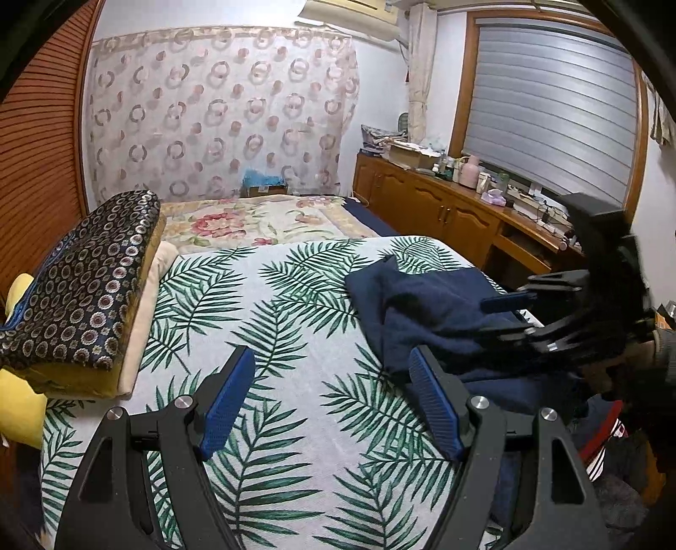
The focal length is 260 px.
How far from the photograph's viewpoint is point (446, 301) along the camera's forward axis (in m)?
0.237

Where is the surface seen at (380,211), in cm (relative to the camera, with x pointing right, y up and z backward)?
(40.1, 60.8, -208.2)

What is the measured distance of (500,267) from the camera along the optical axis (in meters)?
1.395

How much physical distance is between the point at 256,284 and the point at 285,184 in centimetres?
176.9

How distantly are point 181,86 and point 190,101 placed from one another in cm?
15.8

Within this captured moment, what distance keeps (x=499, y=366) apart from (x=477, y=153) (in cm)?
203.6

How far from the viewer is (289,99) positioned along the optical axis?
1666 mm

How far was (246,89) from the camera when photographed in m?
1.484

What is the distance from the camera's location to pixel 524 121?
115.1 cm

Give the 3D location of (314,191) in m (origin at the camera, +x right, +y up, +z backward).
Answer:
(-0.152, 0.818, -2.191)

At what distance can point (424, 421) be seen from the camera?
0.198m

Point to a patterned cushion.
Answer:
(80, 279)

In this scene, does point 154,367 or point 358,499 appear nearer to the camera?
point 358,499

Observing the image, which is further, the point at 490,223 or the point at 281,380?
the point at 490,223

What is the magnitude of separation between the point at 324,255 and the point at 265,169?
1839mm

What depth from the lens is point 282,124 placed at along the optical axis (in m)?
1.771

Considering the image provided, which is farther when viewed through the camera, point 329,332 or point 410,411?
point 329,332

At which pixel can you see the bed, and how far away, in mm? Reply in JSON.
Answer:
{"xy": [262, 304], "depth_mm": 294}

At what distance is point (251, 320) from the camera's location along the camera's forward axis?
271 mm
